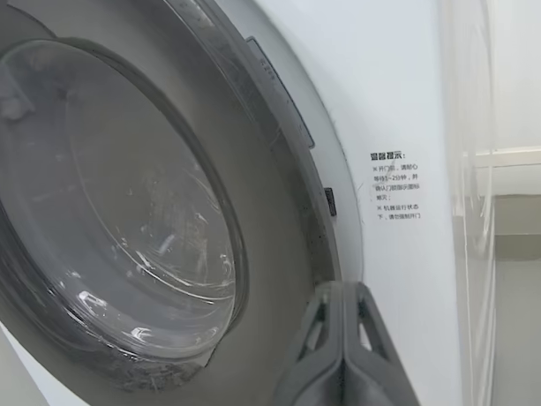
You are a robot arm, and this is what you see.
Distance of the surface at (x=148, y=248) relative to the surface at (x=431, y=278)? 340 millimetres
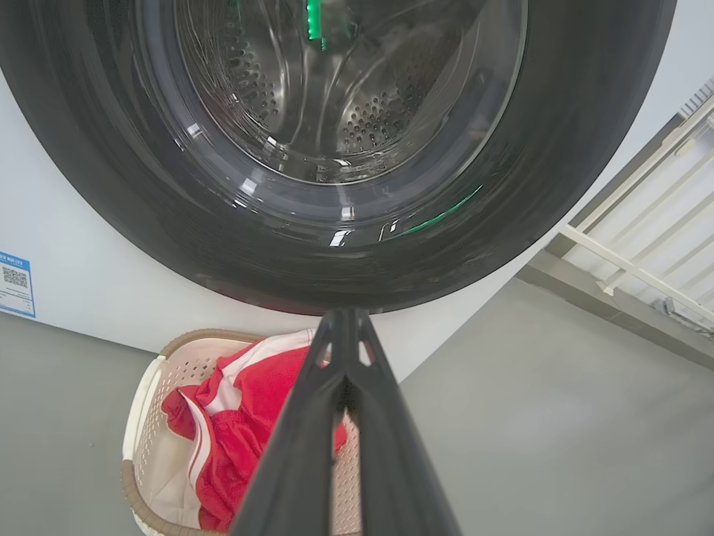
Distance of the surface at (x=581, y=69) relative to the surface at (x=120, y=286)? 526 millimetres
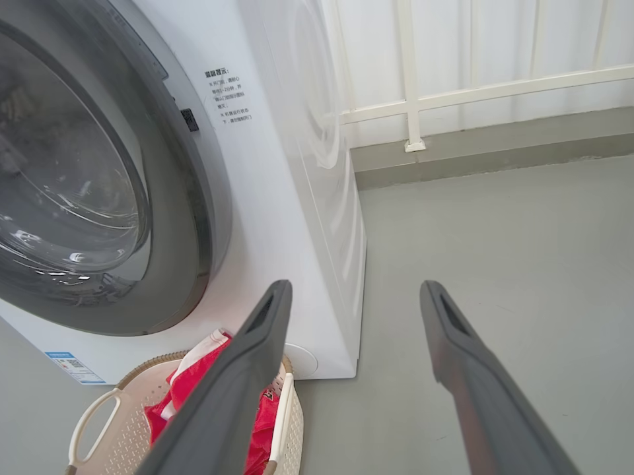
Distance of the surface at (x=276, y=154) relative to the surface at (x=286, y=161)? 14 millimetres
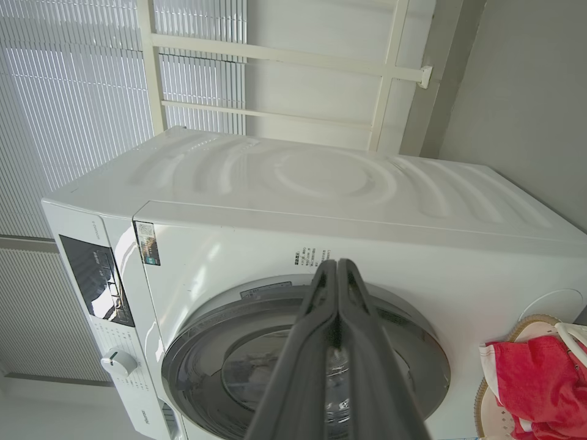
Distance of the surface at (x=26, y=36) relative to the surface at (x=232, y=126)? 777 millimetres
